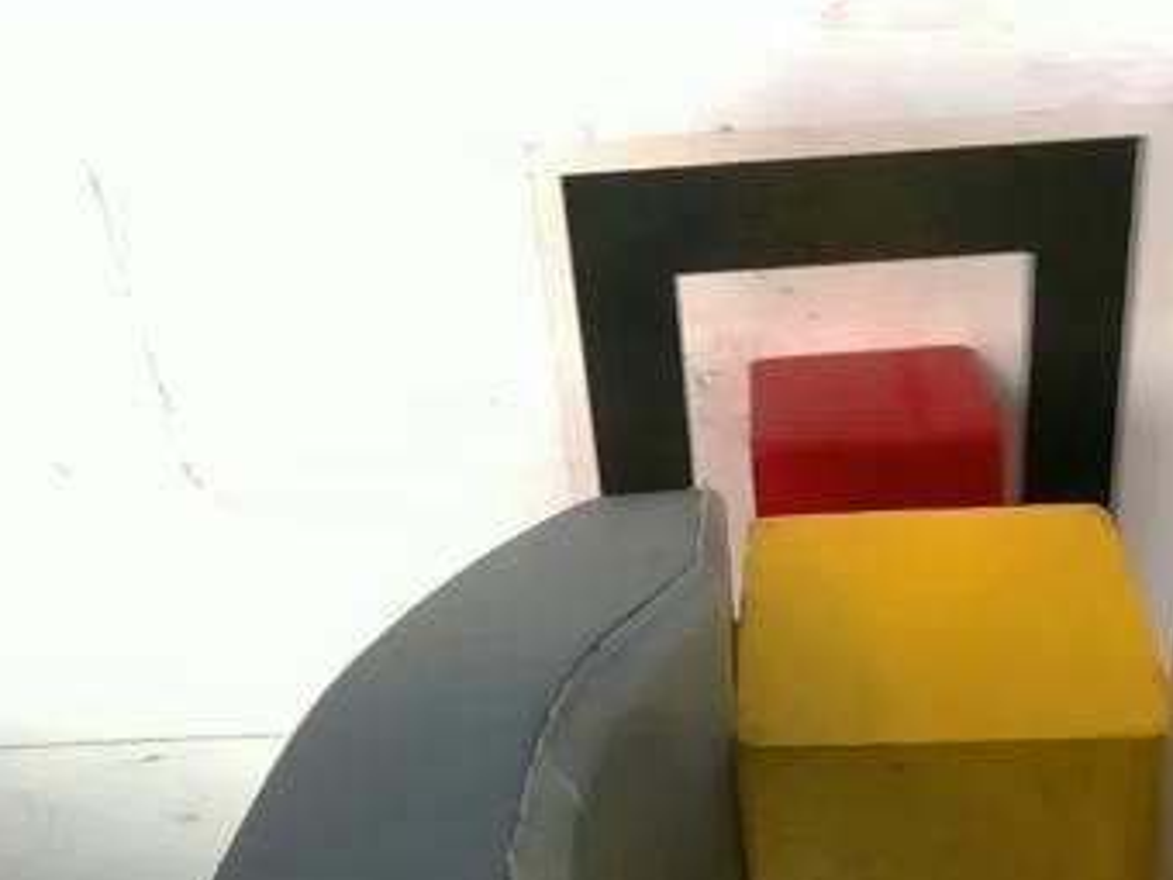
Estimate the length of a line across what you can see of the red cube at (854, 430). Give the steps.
True size ≈ 4.0 cm
Edges: (749, 435), (1004, 424)
Size in pixels = √((1004 − 749)² + (435 − 424)²) = 255 px
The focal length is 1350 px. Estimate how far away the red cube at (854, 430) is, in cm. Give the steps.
Depth = focal length × true size ÷ size in pixels = 1350 × 4.0 ÷ 255 = 21.2 cm
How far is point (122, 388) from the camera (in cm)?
24.6
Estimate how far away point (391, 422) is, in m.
0.250
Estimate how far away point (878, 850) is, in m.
0.119
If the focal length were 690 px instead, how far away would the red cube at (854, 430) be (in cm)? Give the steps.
Depth = focal length × true size ÷ size in pixels = 690 × 4.0 ÷ 255 = 10.8 cm
